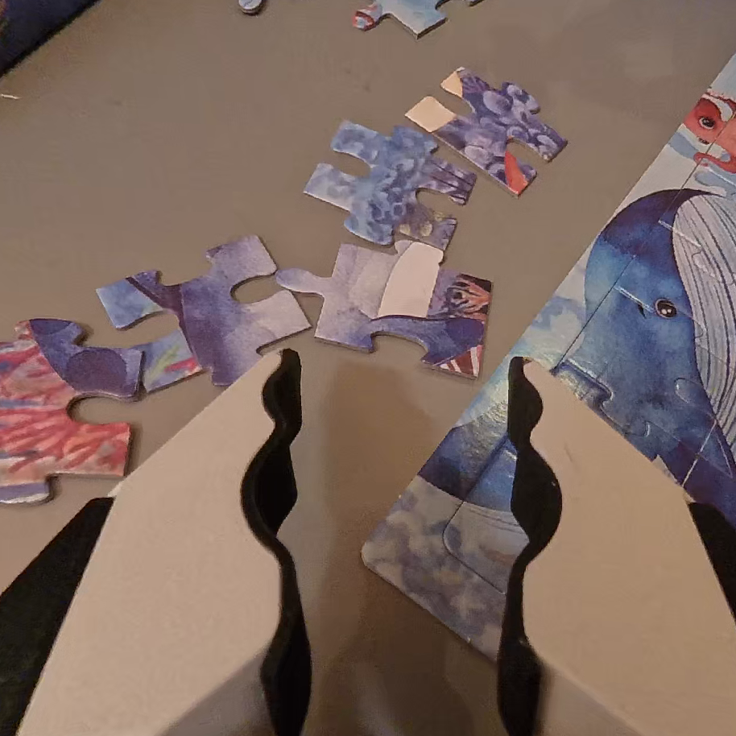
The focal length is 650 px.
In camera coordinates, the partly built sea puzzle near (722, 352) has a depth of 19.7 centimeters.
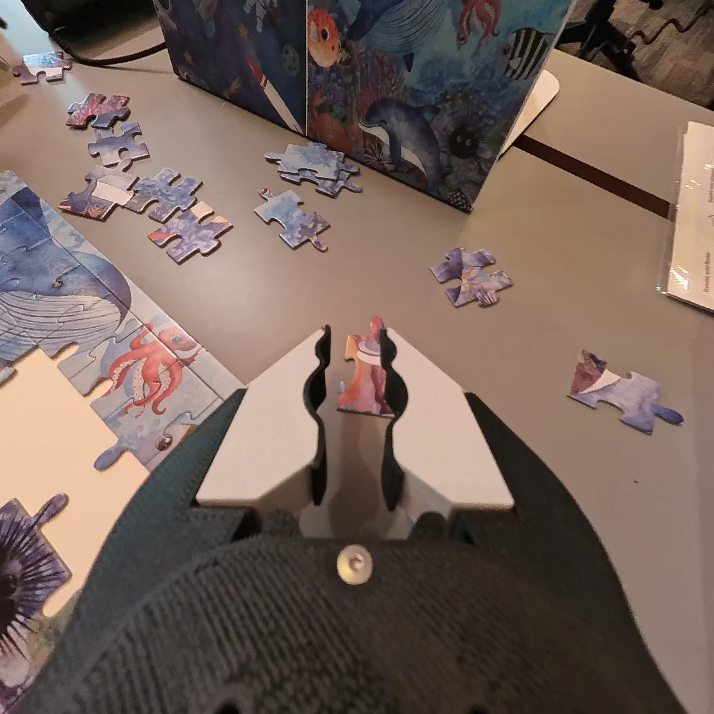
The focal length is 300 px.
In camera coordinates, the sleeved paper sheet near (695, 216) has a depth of 23.2 centimeters.
